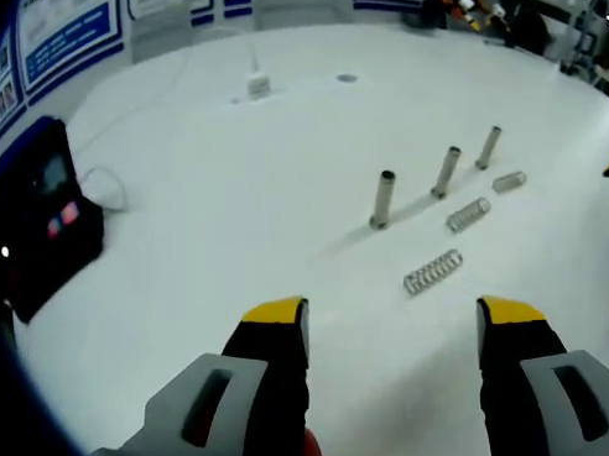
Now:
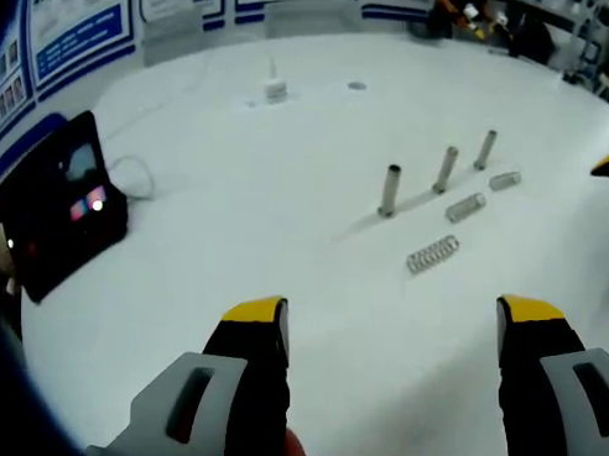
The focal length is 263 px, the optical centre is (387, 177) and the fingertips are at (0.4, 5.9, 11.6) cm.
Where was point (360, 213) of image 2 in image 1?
[351, 224]
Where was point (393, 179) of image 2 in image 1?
[386, 187]
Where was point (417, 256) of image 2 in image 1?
[416, 276]
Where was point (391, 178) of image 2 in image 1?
[384, 186]
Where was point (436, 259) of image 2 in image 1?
[436, 277]
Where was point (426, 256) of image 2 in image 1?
[425, 275]
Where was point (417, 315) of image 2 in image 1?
[417, 343]
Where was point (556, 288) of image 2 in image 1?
[567, 300]
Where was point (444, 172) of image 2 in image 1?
[445, 175]
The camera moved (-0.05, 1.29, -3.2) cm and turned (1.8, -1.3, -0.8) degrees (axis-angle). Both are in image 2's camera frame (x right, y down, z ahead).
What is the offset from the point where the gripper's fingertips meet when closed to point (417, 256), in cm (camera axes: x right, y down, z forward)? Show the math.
In image 1: (416, 276)
Lens distortion: small
Corrected for the turn = (416, 276) rotated by (-1.8, 1.3, 0.8) degrees = (421, 286)
Parallax in y = 286 - 256 = 30 px
Pixels from centre = 286 - 177 = 109 px
Depth = (focal length * move down - pixels from centre * move ahead) / parallax = (263 * 1.29 - 109 * (-3.2)) / 30 = (339.27 - (-348.8)) / 30 = 688.07 / 30 = 22.9 cm
Right of the camera ~ 2.7 cm
Down from the camera ~ 7.1 cm
From the fingertips = (right, down, depth) - fingertips = (2.7, 7.1, 22.9) - (0.4, 5.9, 11.6) = (2.3, 1.2, 11.3) cm
Would the fingertips close on that exact spot? no
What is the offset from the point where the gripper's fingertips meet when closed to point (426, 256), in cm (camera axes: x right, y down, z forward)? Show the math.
In image 1: (425, 275)
Lens distortion: too large to triangulate
Depth ~ 22.2 cm
Right of the camera ~ 3.4 cm
Down from the camera ~ 6.9 cm
From the fingertips = (right, down, depth) - fingertips = (3.4, 6.9, 22.2) - (0.4, 5.9, 11.6) = (3.0, 1.0, 10.6) cm
Would the fingertips close on that exact spot? no
